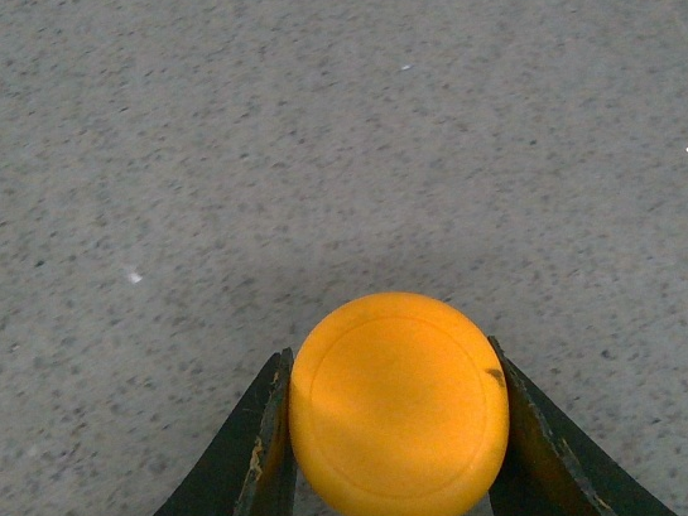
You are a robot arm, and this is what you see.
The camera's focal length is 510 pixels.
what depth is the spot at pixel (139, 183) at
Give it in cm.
approx. 18 centimeters
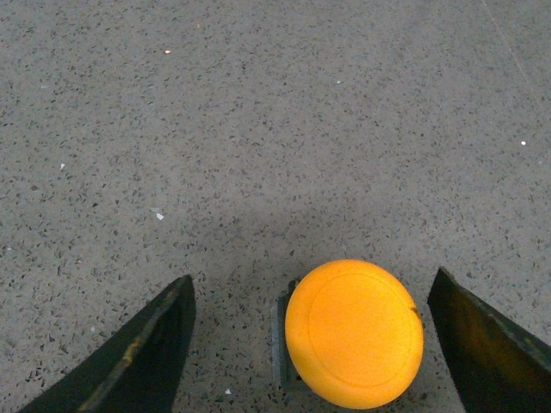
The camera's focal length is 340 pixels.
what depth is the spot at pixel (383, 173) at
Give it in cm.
approx. 20 centimeters
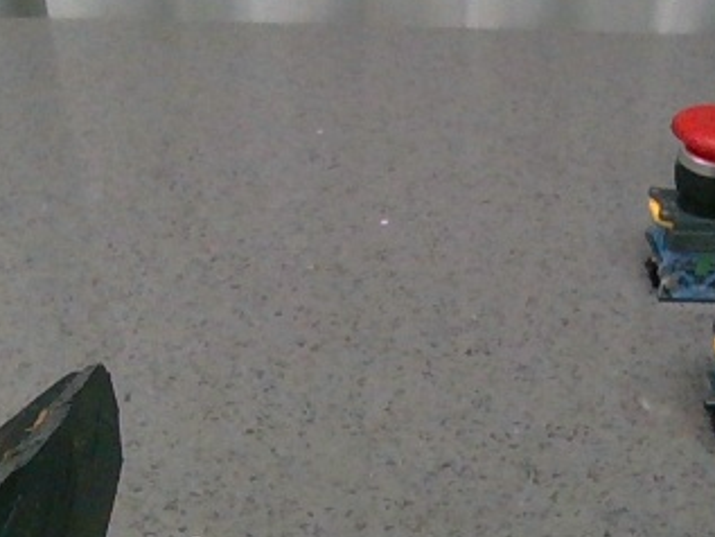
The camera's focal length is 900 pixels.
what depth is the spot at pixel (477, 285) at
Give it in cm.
approx. 38 centimeters
